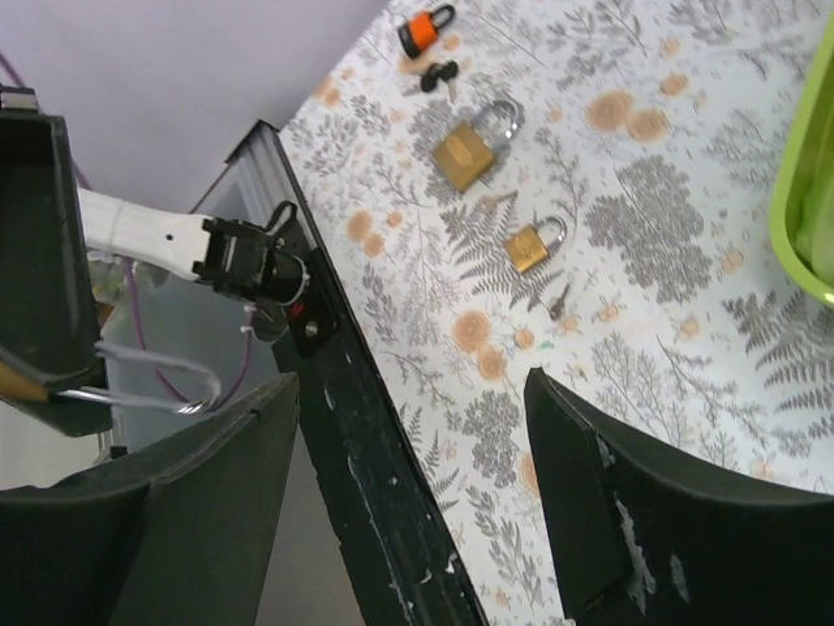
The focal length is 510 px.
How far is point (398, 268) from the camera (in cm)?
57.1
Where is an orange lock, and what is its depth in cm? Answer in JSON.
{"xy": [418, 33], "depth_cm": 60.8}
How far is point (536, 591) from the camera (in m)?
0.410
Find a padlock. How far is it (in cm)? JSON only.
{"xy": [464, 155], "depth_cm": 53.0}
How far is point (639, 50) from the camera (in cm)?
45.7
